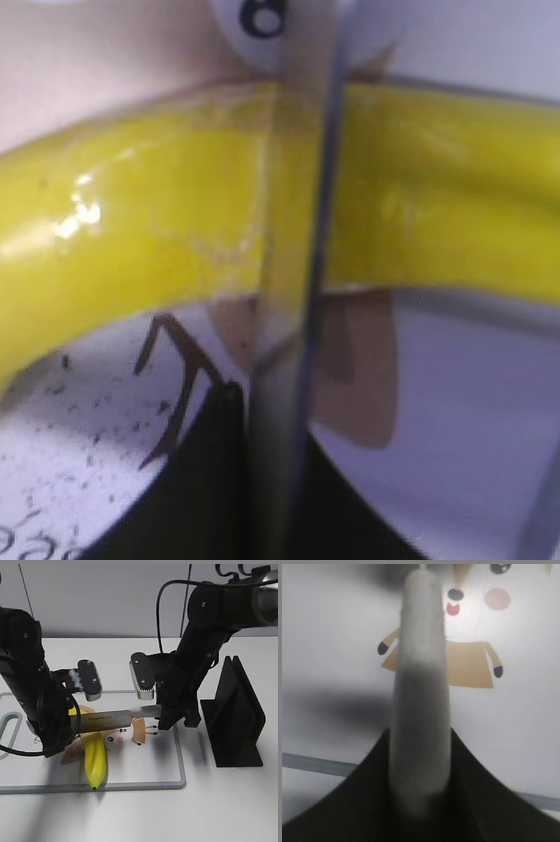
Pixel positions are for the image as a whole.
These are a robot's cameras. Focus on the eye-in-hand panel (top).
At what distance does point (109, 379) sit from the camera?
14.5cm

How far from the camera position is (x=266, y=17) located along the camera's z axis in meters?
0.120

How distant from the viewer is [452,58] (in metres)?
0.128

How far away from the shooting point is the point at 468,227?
0.108m

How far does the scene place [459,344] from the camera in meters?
0.146

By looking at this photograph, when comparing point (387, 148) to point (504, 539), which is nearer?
point (387, 148)

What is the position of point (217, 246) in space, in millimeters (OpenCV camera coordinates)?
(-10, -5, 107)

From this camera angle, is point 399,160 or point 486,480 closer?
point 399,160

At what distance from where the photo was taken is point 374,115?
0.108 m

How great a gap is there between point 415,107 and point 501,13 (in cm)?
3.5

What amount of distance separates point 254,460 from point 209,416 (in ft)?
0.033

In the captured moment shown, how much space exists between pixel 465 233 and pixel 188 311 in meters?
0.060

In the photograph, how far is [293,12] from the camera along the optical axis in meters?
0.120

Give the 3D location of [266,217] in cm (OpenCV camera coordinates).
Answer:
(-0.2, -1.0, 10.6)

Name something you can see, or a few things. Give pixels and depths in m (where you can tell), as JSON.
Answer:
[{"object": "banana", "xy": [76, 245], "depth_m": 0.104}, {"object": "blade", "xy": [292, 232]}]

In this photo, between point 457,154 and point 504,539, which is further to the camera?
point 504,539

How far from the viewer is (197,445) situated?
0.094 metres

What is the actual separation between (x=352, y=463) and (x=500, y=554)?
0.142ft
